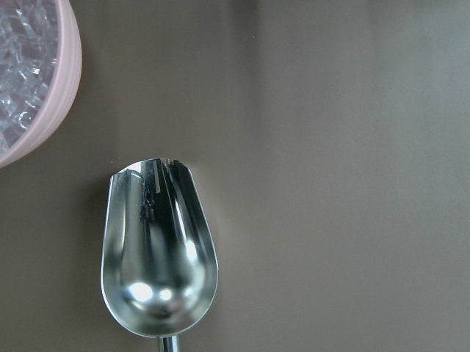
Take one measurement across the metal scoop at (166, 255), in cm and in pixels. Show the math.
Real size ~ 9.5 cm
Edges: (102, 255), (216, 255)
Size in the image = 216 - 102 = 114 px
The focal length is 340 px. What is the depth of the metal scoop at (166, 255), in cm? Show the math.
Distance from the camera = focal length * real size / size in the image = 340 * 9.5 / 114 = 28.3 cm
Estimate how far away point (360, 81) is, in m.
0.305
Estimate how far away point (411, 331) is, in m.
0.318
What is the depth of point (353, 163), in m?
0.310
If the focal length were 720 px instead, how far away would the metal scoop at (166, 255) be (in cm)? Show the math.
Distance from the camera = focal length * real size / size in the image = 720 * 9.5 / 114 = 60.0 cm
